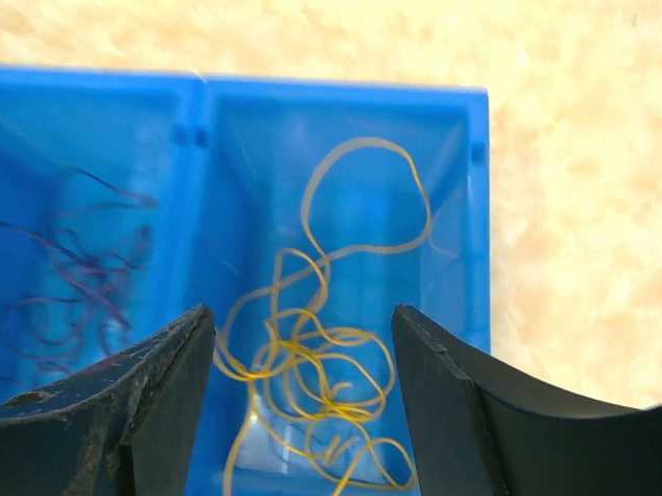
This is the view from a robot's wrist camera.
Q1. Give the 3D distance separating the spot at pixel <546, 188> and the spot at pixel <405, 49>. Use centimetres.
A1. roughly 16.0 cm

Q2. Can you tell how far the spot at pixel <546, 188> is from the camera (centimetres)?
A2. roughly 34.0 cm

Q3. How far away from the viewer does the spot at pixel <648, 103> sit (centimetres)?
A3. roughly 35.8 cm

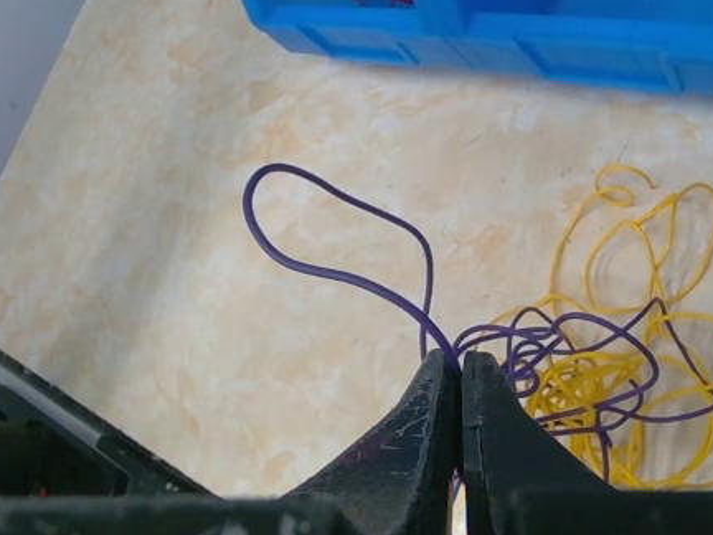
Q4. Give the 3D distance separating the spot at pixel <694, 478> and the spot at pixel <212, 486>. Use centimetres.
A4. roughly 27.2 cm

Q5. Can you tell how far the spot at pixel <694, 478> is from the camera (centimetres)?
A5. roughly 25.7 cm

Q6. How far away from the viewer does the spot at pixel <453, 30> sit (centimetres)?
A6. roughly 33.2 cm

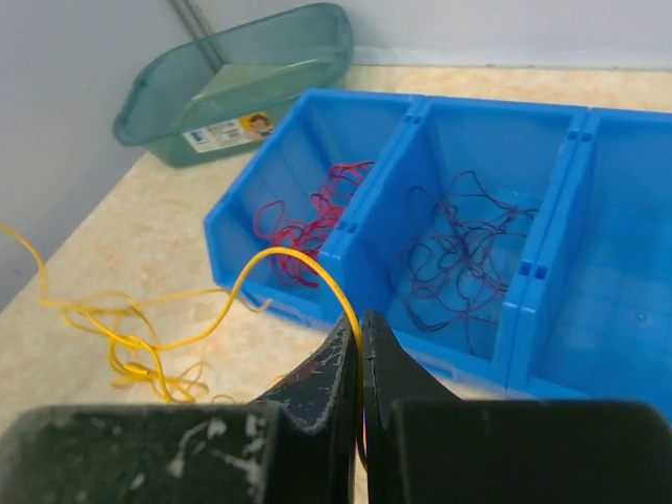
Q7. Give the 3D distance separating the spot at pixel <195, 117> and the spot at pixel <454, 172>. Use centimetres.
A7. roughly 51.6 cm

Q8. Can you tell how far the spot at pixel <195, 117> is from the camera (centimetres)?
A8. roughly 80.8 cm

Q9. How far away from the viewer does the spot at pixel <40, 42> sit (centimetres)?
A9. roughly 68.3 cm

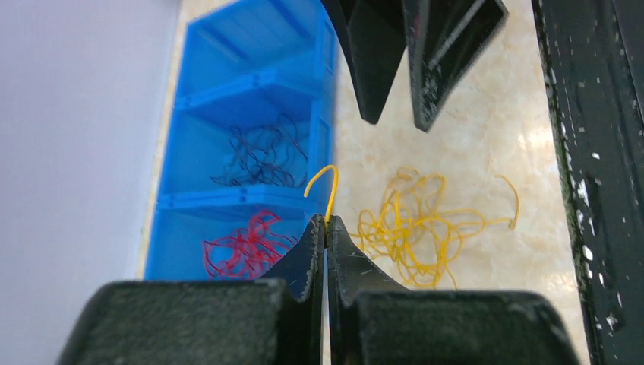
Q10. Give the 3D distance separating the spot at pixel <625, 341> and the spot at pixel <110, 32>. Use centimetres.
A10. roughly 93.1 cm

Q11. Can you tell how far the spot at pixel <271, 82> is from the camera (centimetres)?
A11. roughly 40.9 cm

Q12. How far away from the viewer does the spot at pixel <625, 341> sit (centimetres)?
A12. roughly 27.9 cm

